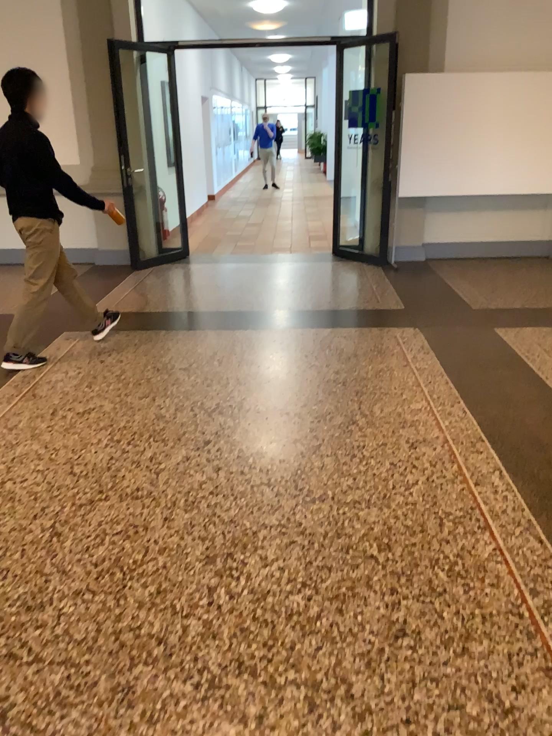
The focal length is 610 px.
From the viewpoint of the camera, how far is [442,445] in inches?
116

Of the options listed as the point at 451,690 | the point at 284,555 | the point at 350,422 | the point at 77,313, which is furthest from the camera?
the point at 77,313

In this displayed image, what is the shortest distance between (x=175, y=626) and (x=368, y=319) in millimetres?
3269

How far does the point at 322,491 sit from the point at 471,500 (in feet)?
2.01

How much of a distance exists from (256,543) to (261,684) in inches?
24.3

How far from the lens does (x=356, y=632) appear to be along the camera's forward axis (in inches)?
73.8

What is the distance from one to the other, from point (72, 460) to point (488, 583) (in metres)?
1.90

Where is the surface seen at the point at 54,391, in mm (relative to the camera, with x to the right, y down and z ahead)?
(-1313, 185, 3658)

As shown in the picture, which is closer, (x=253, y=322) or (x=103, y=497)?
(x=103, y=497)

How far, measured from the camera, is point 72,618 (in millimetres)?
1955

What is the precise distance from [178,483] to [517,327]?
295cm

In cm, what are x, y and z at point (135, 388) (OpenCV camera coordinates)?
(-84, 17, 368)

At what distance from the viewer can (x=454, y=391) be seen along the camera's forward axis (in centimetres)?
352

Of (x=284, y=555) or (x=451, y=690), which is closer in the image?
(x=451, y=690)

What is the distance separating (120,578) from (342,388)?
1.85 metres

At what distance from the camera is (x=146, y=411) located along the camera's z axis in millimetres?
3383

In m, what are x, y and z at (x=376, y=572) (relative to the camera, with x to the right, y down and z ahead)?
(0.35, 0.74, 2.13)

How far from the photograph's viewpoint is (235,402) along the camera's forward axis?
346 cm

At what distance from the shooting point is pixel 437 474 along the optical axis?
2.71 meters

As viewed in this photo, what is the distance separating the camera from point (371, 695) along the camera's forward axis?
167cm

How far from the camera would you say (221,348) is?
4277mm

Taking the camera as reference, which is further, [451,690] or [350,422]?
[350,422]

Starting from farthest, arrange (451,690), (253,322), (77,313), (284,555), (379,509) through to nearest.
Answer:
(253,322) > (77,313) > (379,509) > (284,555) > (451,690)
